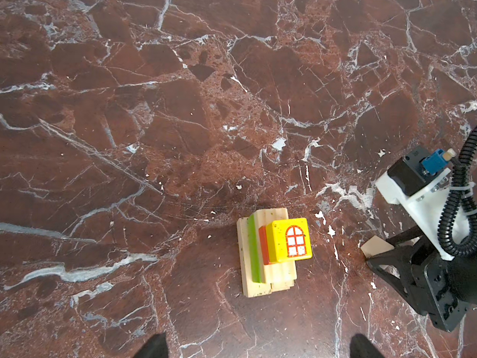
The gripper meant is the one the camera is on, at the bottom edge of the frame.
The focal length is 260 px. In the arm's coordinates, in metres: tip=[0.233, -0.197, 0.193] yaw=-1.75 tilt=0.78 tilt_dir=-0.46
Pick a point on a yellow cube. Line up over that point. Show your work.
Yellow cube: at (287, 233)
Where the gripper would land: (210, 307)
Error right in the picture ≈ 0.044 m
Error up in the picture ≈ 0.057 m
Picture right, in the arm's axes = (cos(yaw), sin(yaw)) = (cos(-1.75), sin(-1.75)) = (-0.178, -0.984)
Picture up, in the arm's axes = (-sin(yaw), cos(yaw)) = (0.984, -0.178)
Move = error right × picture right + error up × picture up = 0.044 × (-0.178, -0.984) + 0.057 × (0.984, -0.178) = (0.048, -0.053) m
Goal = tip + move = (0.233, -0.197) + (0.048, -0.053) = (0.281, -0.250) m
Distance to move = √(0.048² + (-0.053)²) = 0.072 m
Lined up before moving (within 0.02 m)? 0.072 ≥ 0.02, so no
